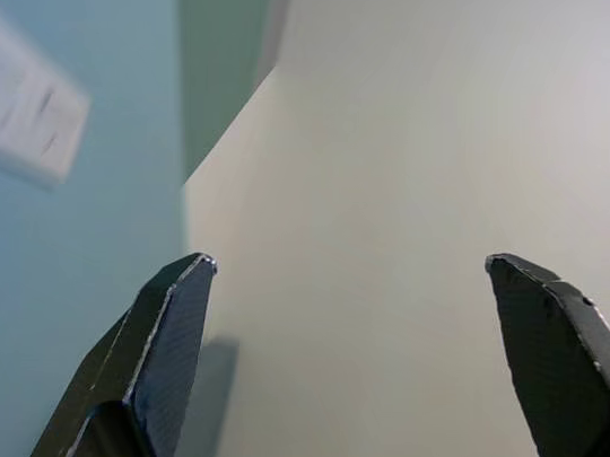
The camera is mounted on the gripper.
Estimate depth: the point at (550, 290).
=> About 83 millimetres.
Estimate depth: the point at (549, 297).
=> About 83 millimetres.
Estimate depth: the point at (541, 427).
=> About 82 millimetres.
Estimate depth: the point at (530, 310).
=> About 89 millimetres.
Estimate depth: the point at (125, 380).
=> About 68 millimetres.
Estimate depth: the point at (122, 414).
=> About 66 millimetres.
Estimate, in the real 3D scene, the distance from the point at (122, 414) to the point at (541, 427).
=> About 72 millimetres.
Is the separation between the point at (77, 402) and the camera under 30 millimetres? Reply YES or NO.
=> NO.
